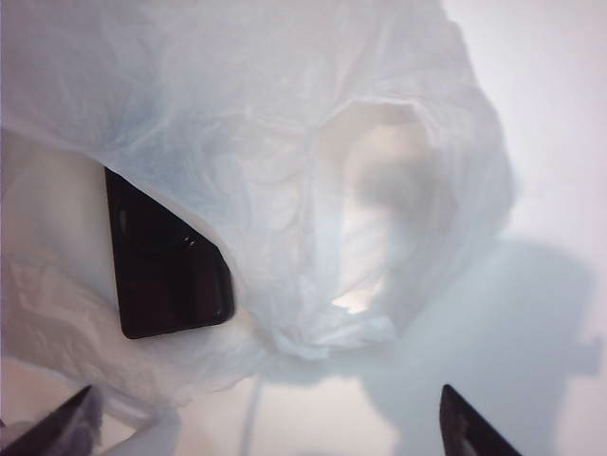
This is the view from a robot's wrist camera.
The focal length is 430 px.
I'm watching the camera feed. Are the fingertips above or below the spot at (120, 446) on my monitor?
above
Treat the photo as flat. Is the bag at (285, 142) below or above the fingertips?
above
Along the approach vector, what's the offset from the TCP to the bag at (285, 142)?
18.8 centimetres
